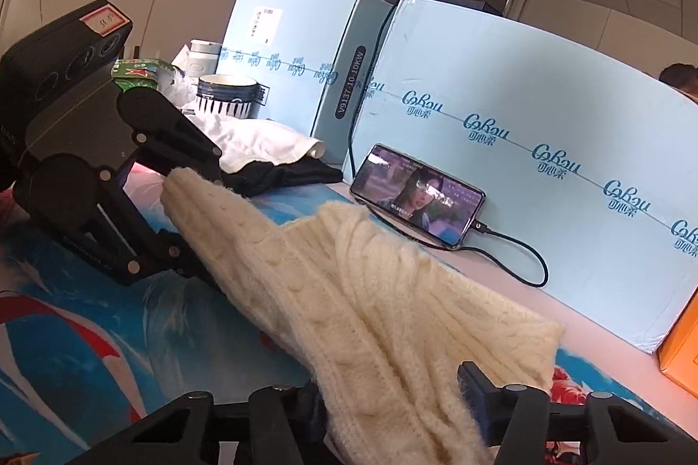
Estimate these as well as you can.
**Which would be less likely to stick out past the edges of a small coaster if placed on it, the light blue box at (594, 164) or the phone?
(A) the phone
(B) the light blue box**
(A)

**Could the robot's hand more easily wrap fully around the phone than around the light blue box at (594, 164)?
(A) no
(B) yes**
(B)

